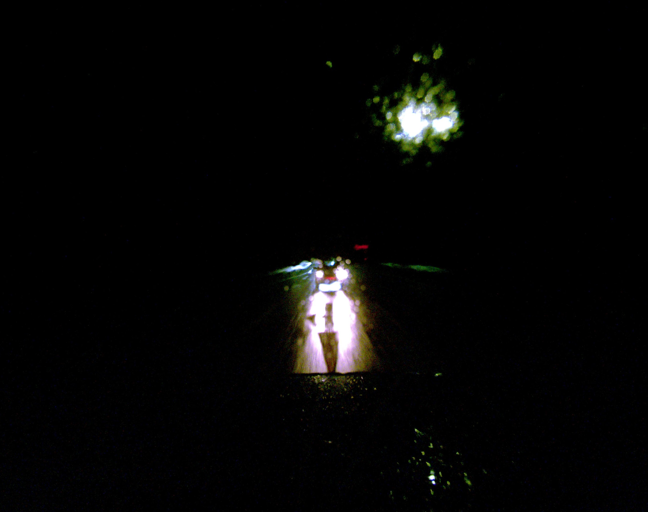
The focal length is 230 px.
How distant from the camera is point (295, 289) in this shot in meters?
12.2

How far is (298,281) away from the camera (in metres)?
16.0

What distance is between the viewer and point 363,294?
9927 millimetres

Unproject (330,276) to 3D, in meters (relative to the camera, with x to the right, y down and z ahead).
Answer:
(0.31, 1.03, 12.82)

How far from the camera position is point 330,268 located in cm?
1223

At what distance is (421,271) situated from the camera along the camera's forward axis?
1560cm

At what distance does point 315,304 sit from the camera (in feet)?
26.6

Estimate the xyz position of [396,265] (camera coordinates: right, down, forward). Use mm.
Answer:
(6743, 635, 21673)

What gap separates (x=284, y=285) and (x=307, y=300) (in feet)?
18.3

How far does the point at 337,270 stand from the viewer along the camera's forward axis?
1320 cm

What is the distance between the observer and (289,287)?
13.1 m

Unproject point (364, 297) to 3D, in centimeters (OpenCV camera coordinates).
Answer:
(162, 157, 933)

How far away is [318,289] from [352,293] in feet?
7.67

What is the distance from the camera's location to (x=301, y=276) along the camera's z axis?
19898mm
